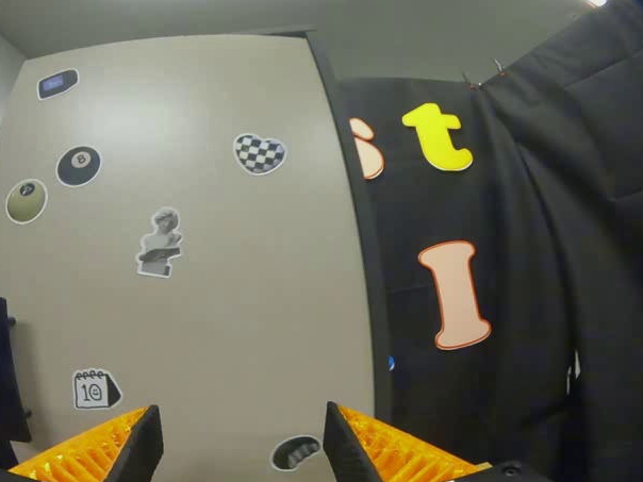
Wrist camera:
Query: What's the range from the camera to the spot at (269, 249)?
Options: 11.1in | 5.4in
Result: 11.1in
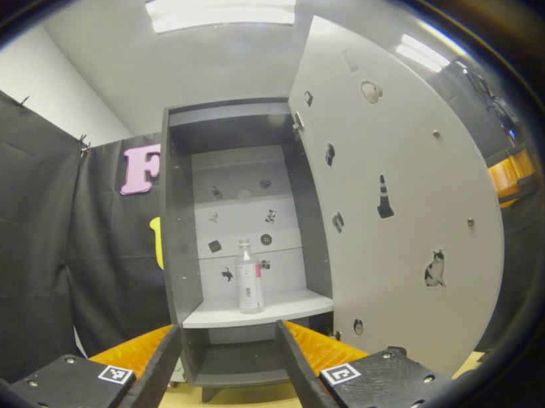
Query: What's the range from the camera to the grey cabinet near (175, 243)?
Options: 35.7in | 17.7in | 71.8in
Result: 17.7in
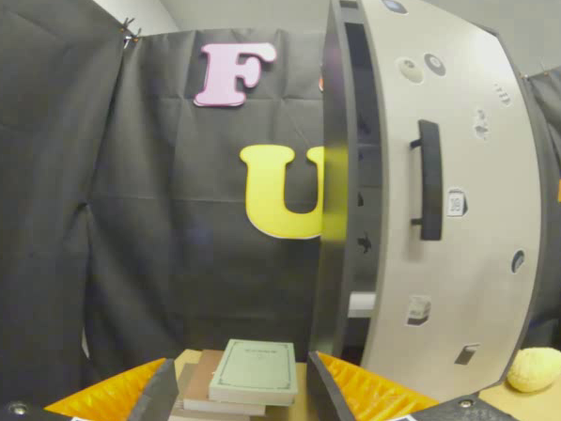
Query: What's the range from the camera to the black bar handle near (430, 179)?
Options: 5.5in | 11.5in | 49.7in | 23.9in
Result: 11.5in
